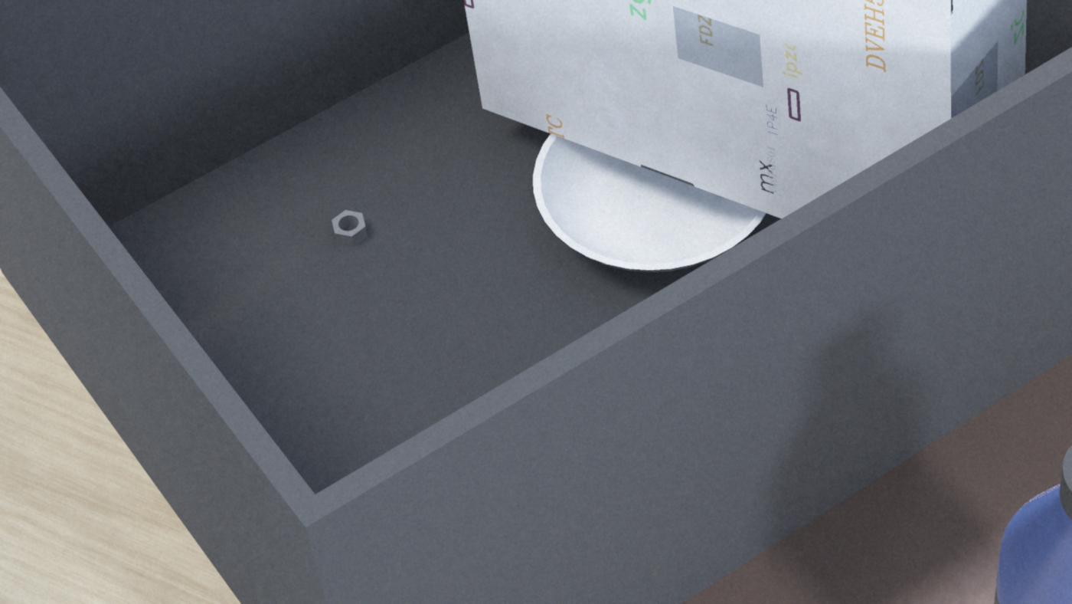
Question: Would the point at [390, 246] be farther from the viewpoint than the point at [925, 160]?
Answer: Yep

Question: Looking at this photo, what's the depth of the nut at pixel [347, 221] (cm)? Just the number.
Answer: 104.0

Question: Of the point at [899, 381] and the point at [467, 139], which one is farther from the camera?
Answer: point at [467, 139]

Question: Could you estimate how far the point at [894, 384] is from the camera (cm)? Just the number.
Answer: 90.5

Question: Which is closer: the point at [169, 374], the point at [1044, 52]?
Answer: point at [169, 374]

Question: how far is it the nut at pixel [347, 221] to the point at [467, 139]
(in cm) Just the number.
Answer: 6.7

